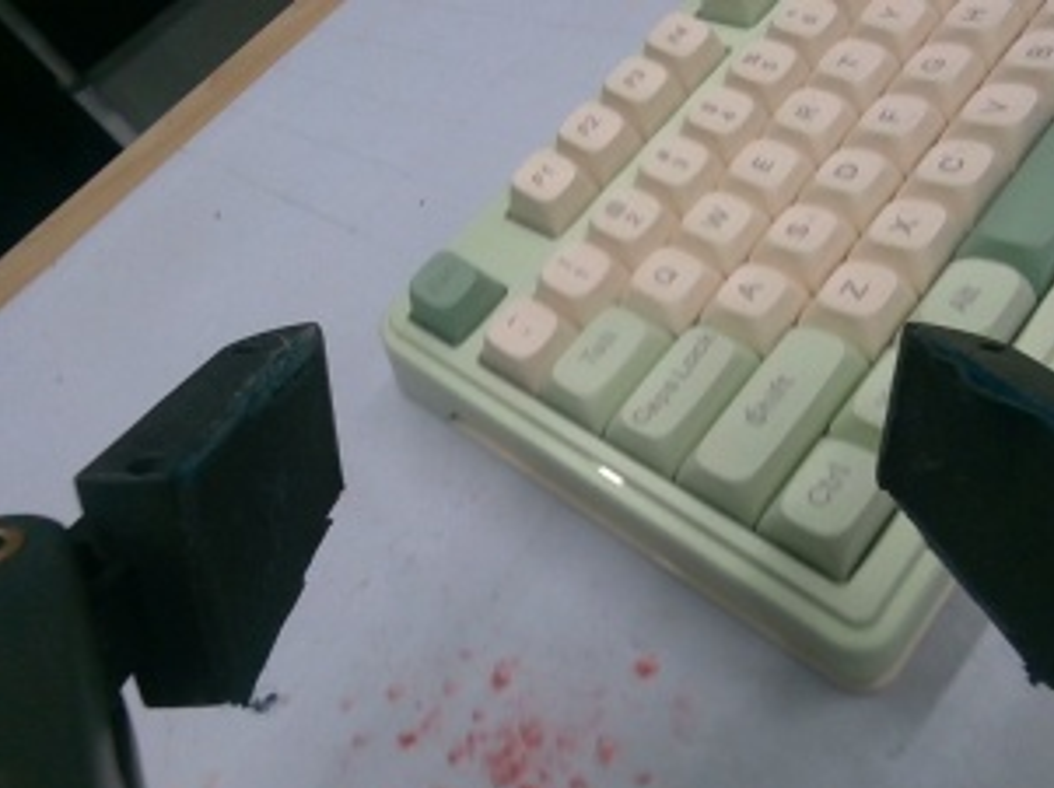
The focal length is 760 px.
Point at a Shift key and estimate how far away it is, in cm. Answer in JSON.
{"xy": [754, 446], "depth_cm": 14.1}
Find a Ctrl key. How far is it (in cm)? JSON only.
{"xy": [453, 292], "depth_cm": 18.1}
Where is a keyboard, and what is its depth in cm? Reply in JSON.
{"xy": [842, 166], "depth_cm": 17.0}
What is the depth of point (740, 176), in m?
0.18
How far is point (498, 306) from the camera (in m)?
0.19
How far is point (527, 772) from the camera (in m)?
0.15
